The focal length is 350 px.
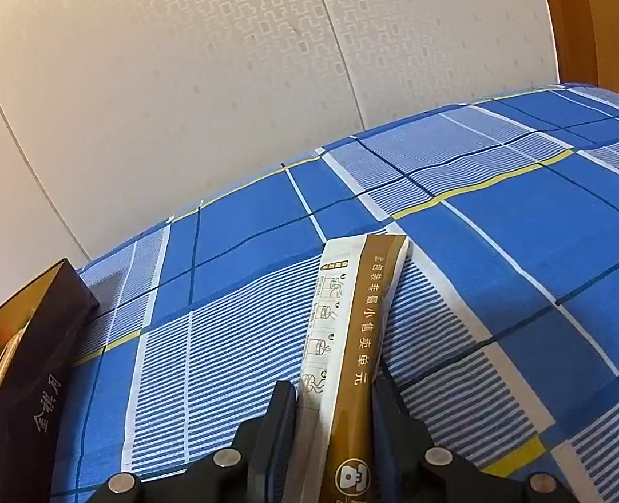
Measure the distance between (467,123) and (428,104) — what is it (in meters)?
0.127

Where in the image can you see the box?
[19,412]

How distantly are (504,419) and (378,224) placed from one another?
0.475 feet

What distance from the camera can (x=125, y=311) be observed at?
0.817 feet

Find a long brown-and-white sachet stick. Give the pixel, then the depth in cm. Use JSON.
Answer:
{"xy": [345, 412], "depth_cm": 10.9}

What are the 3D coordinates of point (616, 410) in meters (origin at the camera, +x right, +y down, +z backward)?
(0.108, 0.052, -0.078)

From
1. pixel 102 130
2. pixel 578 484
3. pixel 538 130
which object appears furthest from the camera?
pixel 102 130

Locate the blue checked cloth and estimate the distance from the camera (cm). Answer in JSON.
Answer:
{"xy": [568, 269], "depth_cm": 13.5}

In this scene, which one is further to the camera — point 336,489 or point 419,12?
point 419,12

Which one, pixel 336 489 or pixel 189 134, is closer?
pixel 336 489

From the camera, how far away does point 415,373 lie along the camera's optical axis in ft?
0.414

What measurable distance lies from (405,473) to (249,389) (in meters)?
0.098

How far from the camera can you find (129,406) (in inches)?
6.50

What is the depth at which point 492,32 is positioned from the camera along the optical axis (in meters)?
0.376

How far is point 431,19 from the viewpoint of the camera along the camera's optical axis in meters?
0.359

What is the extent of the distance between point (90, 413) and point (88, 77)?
1.146 feet

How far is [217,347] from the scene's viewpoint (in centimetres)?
17.9

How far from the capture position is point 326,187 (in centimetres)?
28.7

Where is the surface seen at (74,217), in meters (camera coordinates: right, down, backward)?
(-0.302, -0.053, -0.380)

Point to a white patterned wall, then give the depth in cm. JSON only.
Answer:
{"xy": [167, 40], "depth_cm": 31.6}

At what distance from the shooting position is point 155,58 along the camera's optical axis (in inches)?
12.68
